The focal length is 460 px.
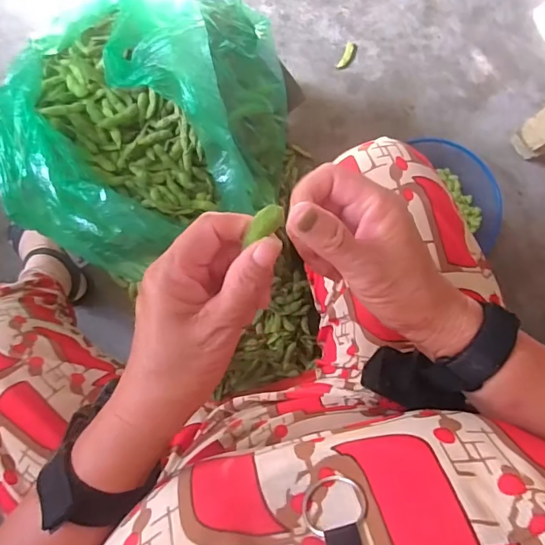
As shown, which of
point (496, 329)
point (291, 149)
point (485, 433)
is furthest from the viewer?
point (291, 149)

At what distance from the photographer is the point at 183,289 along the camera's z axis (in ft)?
0.79

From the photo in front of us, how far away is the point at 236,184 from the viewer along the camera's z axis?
0.53m

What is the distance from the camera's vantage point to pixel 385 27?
91.5 centimetres

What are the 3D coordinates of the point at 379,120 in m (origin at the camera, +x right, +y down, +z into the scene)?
(0.210, -0.300, 0.892)

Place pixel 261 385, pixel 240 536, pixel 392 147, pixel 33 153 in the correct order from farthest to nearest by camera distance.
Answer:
pixel 261 385 > pixel 33 153 > pixel 392 147 > pixel 240 536

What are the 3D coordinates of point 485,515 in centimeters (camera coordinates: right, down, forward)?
(8.6, 9.8, 19.5)

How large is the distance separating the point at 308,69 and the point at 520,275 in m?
0.55

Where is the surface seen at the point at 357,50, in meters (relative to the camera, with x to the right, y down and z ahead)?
(0.171, -0.449, 0.911)

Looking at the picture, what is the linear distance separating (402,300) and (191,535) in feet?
0.51

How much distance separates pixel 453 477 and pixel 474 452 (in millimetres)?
21

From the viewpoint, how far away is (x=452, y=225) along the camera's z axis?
383 mm

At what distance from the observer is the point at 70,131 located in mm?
547

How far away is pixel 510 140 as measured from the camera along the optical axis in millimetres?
876

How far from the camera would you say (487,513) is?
0.20 meters

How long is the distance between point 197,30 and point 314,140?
1.490 feet

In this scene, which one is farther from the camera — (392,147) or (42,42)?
(42,42)

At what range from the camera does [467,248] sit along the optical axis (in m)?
0.39

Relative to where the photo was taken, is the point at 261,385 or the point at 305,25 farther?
the point at 305,25

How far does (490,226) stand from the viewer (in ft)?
2.64

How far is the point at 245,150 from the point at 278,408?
0.32m

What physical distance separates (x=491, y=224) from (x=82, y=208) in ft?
2.16

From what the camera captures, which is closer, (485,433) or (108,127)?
(485,433)
